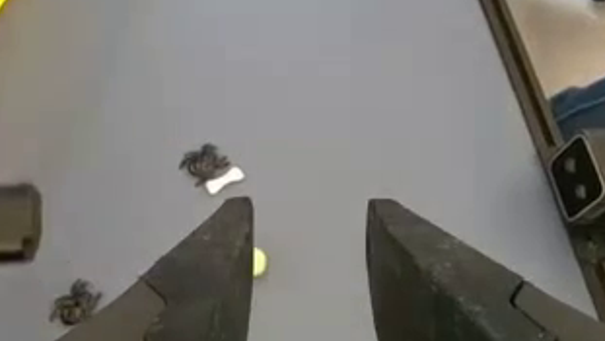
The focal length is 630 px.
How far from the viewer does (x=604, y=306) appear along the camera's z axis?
0.396 metres

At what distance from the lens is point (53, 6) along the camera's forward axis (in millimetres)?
484

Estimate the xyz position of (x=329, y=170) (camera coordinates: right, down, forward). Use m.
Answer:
(0.017, -0.001, 0.430)

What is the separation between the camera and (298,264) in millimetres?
395

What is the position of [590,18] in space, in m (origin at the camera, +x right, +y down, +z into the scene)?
(0.738, -0.396, 1.689)

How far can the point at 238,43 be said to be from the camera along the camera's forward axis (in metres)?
0.478

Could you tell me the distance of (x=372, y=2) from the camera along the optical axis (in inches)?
20.07

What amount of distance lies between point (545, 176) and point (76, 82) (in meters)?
0.335

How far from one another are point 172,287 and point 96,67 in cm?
42.1

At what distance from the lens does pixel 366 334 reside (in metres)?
0.377

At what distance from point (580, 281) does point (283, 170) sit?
0.193m

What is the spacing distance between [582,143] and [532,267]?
3.19 inches

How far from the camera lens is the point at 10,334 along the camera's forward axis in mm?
359

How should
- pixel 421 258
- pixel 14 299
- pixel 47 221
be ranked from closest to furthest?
pixel 421 258 < pixel 14 299 < pixel 47 221

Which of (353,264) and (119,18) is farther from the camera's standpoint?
(119,18)

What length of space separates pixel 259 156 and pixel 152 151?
0.074 m

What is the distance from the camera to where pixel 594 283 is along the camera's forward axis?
0.403 meters

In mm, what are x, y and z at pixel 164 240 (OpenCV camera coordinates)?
(-88, 44, 396)

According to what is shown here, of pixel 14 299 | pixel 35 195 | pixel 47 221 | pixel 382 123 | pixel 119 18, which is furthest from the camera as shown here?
pixel 119 18

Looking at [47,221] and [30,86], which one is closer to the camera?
[47,221]

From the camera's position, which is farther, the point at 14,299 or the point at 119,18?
the point at 119,18

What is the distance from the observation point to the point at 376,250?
3.85 inches

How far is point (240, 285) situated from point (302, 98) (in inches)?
14.88
